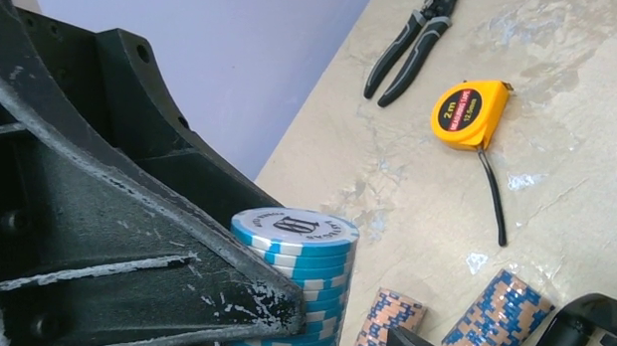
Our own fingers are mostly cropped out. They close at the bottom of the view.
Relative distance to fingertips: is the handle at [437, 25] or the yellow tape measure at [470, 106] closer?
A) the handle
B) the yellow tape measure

B

